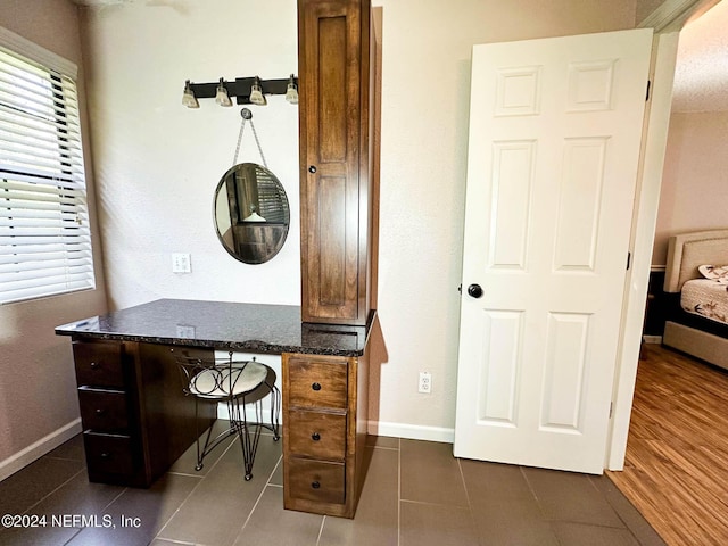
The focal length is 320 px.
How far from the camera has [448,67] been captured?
1.67 m

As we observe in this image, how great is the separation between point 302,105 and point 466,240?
1.03m

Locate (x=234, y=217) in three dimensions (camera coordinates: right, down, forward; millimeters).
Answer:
(-785, -335, 1926)

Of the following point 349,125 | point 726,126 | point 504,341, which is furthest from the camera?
point 726,126

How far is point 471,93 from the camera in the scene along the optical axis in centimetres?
154

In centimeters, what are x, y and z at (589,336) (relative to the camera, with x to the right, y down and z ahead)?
(114, 32, 160)

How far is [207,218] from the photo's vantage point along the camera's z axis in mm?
1967

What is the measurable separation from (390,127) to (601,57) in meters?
0.99

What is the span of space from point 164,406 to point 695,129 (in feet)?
18.5

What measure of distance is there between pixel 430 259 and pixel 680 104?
375cm

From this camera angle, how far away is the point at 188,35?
1.84 meters

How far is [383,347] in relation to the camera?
6.24 feet

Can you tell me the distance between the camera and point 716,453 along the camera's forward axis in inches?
73.4

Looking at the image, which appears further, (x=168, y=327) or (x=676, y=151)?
(x=676, y=151)

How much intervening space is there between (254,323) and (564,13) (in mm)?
2198

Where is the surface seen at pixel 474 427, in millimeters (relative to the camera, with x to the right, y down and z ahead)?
(615, 855, 1758)

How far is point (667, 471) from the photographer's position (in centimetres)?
171

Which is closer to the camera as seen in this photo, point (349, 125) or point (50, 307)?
point (349, 125)

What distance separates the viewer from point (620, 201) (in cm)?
149

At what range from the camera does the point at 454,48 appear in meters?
1.65

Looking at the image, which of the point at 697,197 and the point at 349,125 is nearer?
the point at 349,125

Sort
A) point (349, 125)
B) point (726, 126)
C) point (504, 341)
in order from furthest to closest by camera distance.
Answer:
point (726, 126) > point (504, 341) > point (349, 125)

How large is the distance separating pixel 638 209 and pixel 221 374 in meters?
2.20
